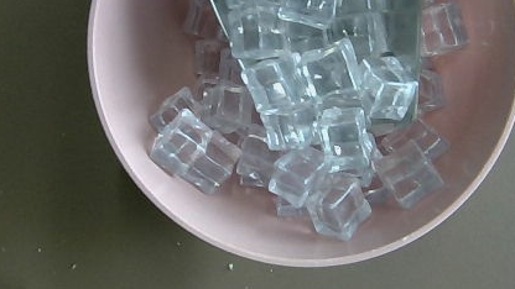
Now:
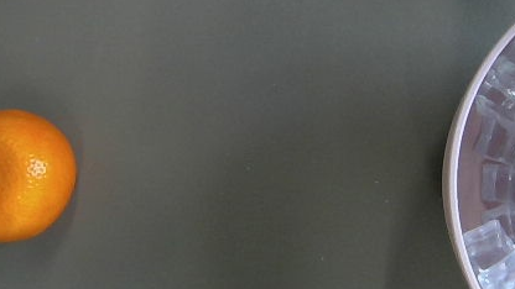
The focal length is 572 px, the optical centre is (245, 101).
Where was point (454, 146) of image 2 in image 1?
[93, 12]
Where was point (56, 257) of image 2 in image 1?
out of view
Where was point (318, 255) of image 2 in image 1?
[61, 131]
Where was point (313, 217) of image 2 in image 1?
[55, 98]
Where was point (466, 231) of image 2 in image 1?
[163, 99]
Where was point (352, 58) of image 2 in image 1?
out of view
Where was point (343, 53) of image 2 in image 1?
out of view
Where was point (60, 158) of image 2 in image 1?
out of view
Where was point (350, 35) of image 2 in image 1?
out of view
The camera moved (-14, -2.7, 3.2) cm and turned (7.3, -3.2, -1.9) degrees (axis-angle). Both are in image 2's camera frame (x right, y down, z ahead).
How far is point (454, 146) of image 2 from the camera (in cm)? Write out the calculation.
Same point in image 1: (93, 12)
Lens distortion: small
Corrected for the turn = (93, 12) rotated by (-7.3, 3.2, 1.9) degrees = (130, 82)
Shift in x = 130 - 454 = -324 px
Pixels from centre = 130 - 245 = -115 px
Depth = (focal length * move right - pixels from centre * move ahead) / shift = (572 * (-14) - (-115) * 3.2) / (-324) = (-8008 - (-368)) / (-324) = -7640 / (-324) = 23.6 cm
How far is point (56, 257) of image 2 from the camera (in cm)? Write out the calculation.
Same point in image 1: out of view, so can't triangulate
Depth by eye ~ 34.1 cm
